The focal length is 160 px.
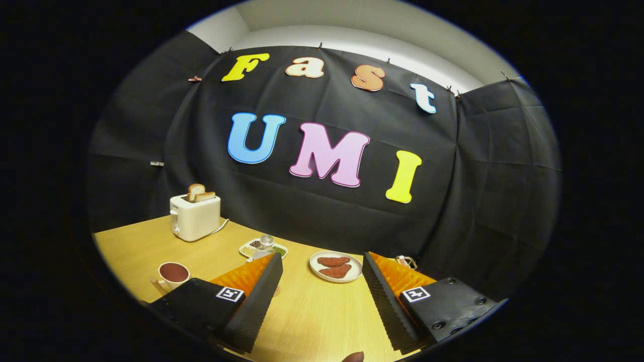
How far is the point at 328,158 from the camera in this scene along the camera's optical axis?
761mm

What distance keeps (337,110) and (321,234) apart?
0.721 m

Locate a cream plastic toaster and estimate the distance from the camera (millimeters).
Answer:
(195, 217), 440 millimeters

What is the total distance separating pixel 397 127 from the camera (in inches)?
29.44

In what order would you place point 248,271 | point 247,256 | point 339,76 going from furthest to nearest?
point 339,76 → point 247,256 → point 248,271

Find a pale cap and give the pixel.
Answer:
(265,243)

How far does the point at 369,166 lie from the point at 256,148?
57.5 cm

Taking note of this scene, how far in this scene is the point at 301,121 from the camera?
75.4 cm

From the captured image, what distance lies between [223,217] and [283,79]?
983mm

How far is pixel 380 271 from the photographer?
0.104 meters

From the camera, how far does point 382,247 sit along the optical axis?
0.791 metres

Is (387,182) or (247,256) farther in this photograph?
(387,182)

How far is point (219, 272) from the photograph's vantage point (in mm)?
337

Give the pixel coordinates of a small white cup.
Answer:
(173,275)

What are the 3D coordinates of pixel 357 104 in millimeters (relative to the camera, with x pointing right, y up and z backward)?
(165, 497, -747)

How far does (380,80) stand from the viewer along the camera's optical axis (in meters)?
0.746

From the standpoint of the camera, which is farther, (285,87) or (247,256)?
(285,87)

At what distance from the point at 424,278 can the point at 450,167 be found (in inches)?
37.23

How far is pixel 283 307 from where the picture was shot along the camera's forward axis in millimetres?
270

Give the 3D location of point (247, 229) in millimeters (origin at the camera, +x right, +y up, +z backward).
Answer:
(-363, -222, -680)
